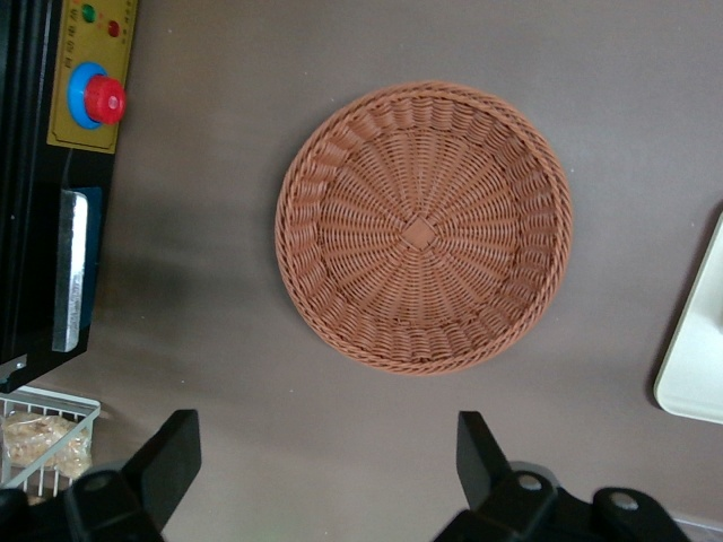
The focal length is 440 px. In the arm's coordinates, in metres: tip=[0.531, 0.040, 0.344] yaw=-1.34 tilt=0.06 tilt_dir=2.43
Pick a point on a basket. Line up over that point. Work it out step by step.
Basket: at (425, 213)
Spot straight below the gripper: (365, 264)
Offset right in the image ≈ 0.064 m
Offset up in the image ≈ 0.056 m
Image right, in the arm's axes = (cos(yaw), sin(yaw)) = (cos(-1.34), sin(-1.34)) = (0.229, -0.973)
Image up, in the arm's axes = (-sin(yaw), cos(yaw)) = (0.973, 0.229)
Move = offset right · image right + offset up · image up = 0.064 · (0.229, -0.973) + 0.056 · (0.973, 0.229) = (0.069, -0.049) m
Target = tip + move = (0.531, 0.040) + (0.069, -0.049) = (0.600, -0.009) m
Length of the move = √(0.069² + (-0.049)²) = 0.085 m
Already lined up (within 0.02 m)? 0.085 ≥ 0.02, so no
